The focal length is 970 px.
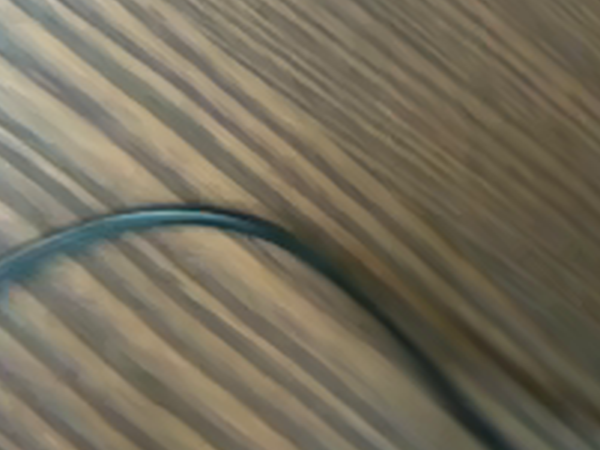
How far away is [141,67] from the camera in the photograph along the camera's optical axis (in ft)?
0.517

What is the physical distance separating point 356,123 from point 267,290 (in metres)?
0.032

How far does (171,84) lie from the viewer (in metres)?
0.159

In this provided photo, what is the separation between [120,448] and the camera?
17.3 centimetres

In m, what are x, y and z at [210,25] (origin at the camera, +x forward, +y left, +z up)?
(0.157, 0.014, 0.032)

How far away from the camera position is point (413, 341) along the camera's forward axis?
0.561 ft

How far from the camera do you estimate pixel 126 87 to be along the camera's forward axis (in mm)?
158

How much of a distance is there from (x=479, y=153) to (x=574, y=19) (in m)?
0.028

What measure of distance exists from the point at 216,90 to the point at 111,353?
0.048m

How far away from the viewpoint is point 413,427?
0.175m

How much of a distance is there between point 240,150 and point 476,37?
0.044 m

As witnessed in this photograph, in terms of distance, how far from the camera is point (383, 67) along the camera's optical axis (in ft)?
0.523

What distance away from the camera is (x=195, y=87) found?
0.159 m

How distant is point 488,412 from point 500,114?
5.4cm

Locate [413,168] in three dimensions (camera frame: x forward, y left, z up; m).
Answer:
(0.164, -0.020, 0.010)

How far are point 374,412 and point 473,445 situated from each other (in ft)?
0.064

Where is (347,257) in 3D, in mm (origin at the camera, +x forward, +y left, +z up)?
(167, -9, -6)

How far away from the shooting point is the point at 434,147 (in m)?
0.163
